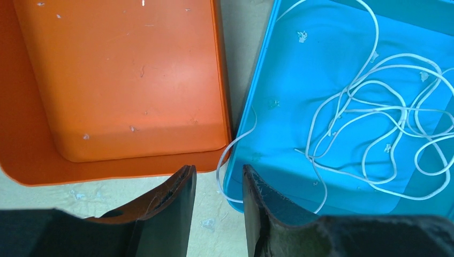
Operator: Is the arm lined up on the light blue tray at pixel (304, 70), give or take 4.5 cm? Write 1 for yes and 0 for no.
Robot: 0
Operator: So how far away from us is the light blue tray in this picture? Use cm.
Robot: About 21.0 cm
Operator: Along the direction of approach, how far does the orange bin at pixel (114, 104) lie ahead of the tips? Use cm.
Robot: About 8.7 cm
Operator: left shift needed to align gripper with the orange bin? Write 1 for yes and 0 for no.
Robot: 1
